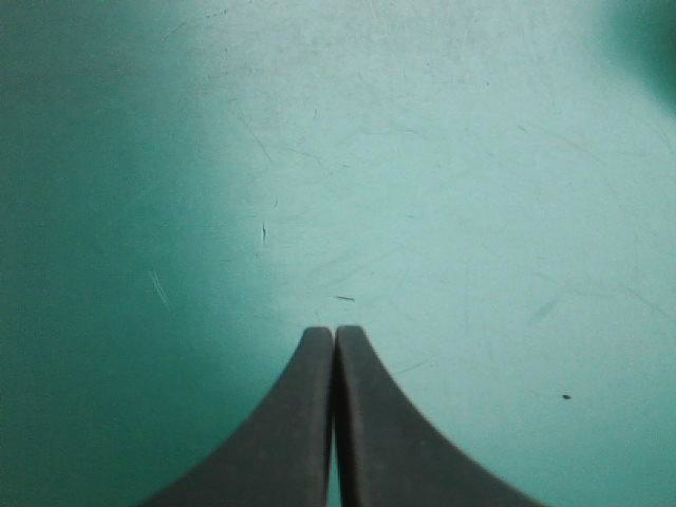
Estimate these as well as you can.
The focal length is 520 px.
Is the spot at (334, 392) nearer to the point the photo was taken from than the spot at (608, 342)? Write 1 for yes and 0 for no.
1
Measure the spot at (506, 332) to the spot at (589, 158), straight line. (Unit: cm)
10.5 cm
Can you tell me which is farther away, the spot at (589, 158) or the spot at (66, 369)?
The spot at (589, 158)
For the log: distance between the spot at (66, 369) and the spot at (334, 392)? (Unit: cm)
17.5 cm
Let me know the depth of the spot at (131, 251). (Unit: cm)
24.3 cm
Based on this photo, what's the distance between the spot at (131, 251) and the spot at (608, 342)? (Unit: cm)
23.0 cm
